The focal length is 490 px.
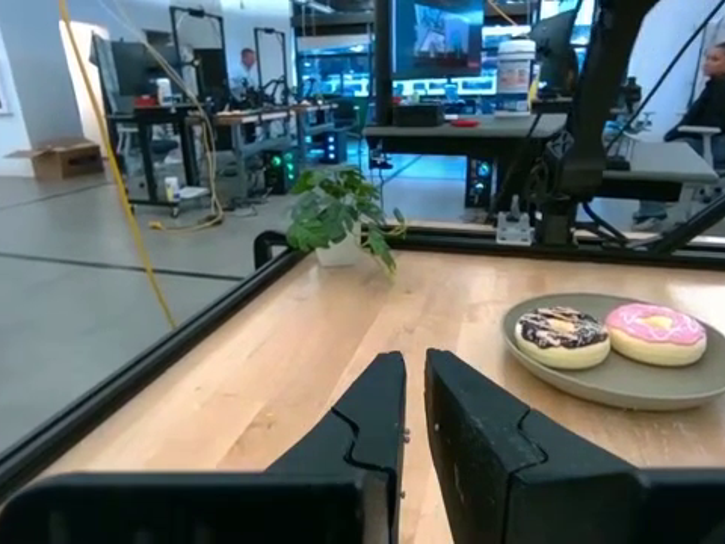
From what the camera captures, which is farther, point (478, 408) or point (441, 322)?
point (441, 322)

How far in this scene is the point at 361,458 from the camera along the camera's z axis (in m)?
0.060

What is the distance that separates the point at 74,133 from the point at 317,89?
8.847ft

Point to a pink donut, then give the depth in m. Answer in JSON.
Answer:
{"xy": [656, 333], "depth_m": 0.410}

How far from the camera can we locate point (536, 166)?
69.2cm

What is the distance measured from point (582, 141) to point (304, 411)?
49.1 cm

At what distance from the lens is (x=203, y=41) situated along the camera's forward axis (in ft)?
13.201

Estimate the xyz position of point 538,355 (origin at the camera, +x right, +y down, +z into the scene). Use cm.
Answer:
(14.6, 7.0, 40.5)

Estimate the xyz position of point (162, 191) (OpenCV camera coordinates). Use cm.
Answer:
(-158.9, -64.0, 387.9)

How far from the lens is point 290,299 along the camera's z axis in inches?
22.94

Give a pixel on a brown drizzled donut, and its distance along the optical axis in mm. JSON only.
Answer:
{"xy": [562, 333], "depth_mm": 417}

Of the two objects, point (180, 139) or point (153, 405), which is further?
point (180, 139)

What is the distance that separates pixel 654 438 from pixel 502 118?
3.731 feet

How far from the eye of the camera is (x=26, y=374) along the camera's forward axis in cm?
179.2

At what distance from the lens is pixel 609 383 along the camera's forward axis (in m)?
0.390

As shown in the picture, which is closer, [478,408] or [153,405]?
[478,408]

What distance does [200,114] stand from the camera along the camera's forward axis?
3.610 m

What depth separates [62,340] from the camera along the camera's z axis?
2030 mm

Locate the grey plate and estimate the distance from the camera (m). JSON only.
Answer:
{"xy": [633, 381], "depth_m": 0.391}

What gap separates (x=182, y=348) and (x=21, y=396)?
1594 millimetres
